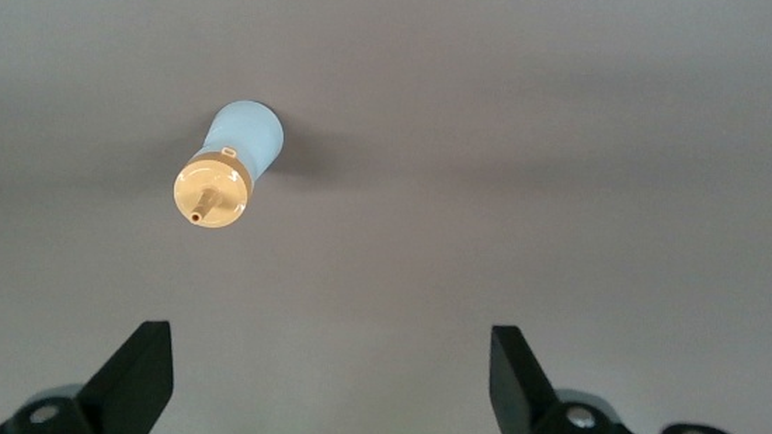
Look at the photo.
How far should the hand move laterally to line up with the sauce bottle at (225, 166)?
That's 9.1 centimetres to the left.
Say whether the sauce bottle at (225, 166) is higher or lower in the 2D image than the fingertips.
The sauce bottle at (225, 166) is higher in the 2D image.
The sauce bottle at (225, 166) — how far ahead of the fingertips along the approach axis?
It's 22.8 centimetres.
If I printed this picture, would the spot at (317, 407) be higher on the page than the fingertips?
No.
